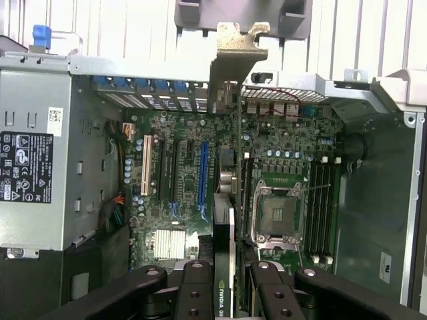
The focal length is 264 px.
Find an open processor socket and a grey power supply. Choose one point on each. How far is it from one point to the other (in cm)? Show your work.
Open processor socket: at (277, 216), depth ~ 39.1 cm
Grey power supply: at (40, 160), depth ~ 23.7 cm
Gap across the image ~ 26.5 cm
Depth gap = 39.1 - 23.7 = 15.4 cm
Total distance = sqrt(gap across the image**2 + depth gap**2) = sqrt(26.5**2 + 15.4**2) = 30.6 cm
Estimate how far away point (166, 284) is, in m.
0.102
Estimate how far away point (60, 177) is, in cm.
23.8
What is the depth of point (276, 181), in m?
0.390
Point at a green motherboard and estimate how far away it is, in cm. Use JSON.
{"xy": [280, 147], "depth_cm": 39.0}
